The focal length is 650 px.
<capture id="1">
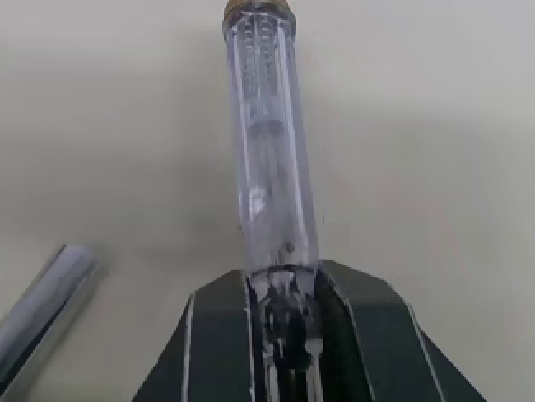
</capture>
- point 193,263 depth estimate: 11 cm.
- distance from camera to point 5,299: 11 cm.
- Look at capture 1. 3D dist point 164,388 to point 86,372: 4 cm.
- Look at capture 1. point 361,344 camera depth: 7 cm.
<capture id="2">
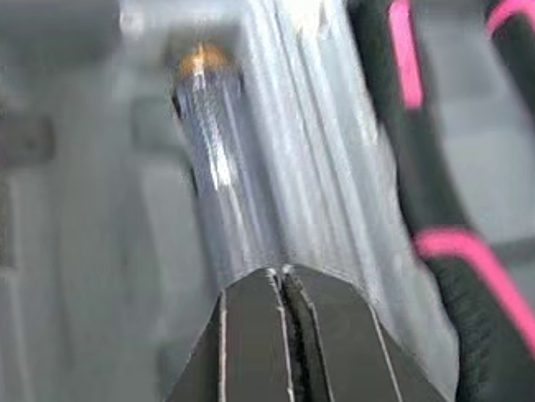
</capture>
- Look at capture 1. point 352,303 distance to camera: 8 cm.
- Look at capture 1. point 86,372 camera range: 10 cm.
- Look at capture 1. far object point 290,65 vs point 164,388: Point 290,65.
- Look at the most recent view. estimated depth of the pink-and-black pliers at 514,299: 11 cm.
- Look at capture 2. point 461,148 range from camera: 14 cm.
